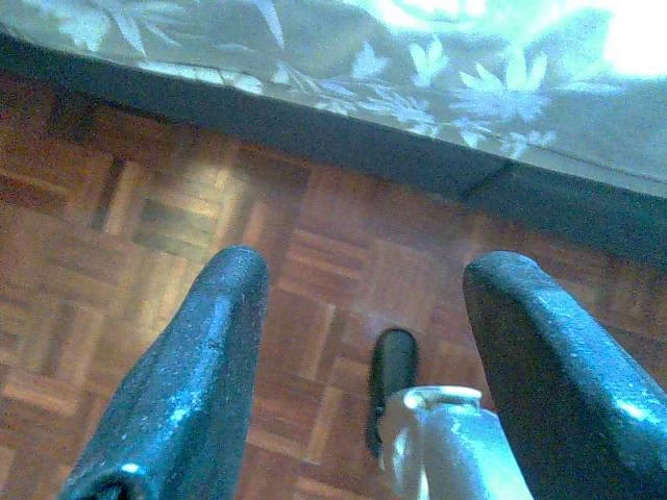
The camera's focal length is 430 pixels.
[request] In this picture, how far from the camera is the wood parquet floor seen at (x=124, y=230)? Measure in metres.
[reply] The camera is 0.68 m from the wood parquet floor seen at (x=124, y=230).
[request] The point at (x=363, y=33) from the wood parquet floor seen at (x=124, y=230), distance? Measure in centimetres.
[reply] About 54 cm apart.
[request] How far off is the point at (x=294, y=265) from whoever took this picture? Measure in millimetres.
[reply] Estimated at 680 mm.
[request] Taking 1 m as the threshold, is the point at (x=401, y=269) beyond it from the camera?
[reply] nope
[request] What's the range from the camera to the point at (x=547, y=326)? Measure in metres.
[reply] Roughly 0.07 m.
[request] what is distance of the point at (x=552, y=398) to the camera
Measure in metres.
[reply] 0.07 m, roughly.
